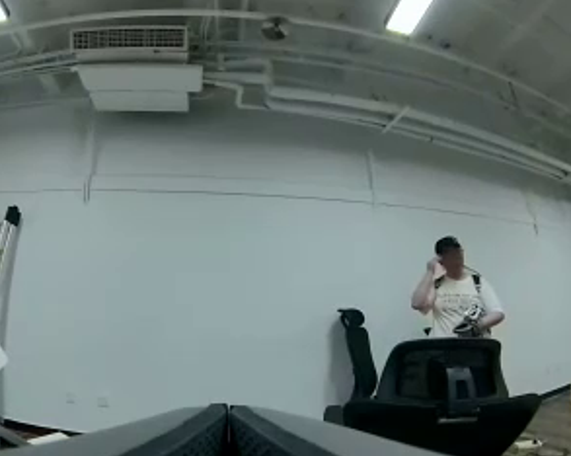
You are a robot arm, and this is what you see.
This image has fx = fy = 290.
The spot at (x=67, y=419) sits 23 feet from the camera.
From the look of it, the spot at (x=201, y=152) is 37 feet from the camera.
The camera is separated from the spot at (x=402, y=147) by 45 feet.
